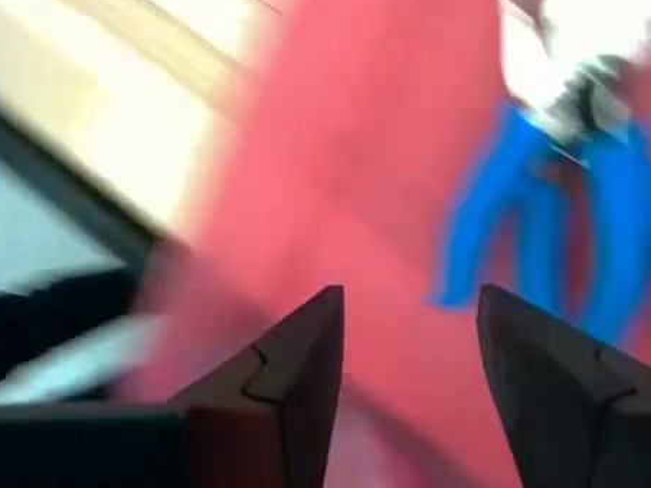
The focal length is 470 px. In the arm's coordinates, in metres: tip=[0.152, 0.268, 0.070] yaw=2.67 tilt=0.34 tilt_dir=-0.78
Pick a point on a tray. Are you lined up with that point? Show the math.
Tray: at (375, 141)
Where the gripper would land: (455, 239)
Error right in the image ≈ -0.038 m
Error up in the image ≈ 0.030 m
Image right, in the arm's axes = (cos(yaw), sin(yaw)) = (cos(2.67), sin(2.67)) = (-0.891, 0.454)
Image up, in the arm's axes = (-sin(yaw), cos(yaw)) = (-0.454, -0.891)
Move = error right × image right + error up × image up = -0.038 × (-0.891, 0.454) + 0.030 × (-0.454, -0.891) = (0.020, -0.044) m
Goal = tip + move = (0.152, 0.268) + (0.020, -0.044) = (0.172, 0.224) m
Length of the move = √(0.020² + (-0.044)²) = 0.048 m
Lined up (within 0.02 m)? 0.048 ≥ 0.02, so no
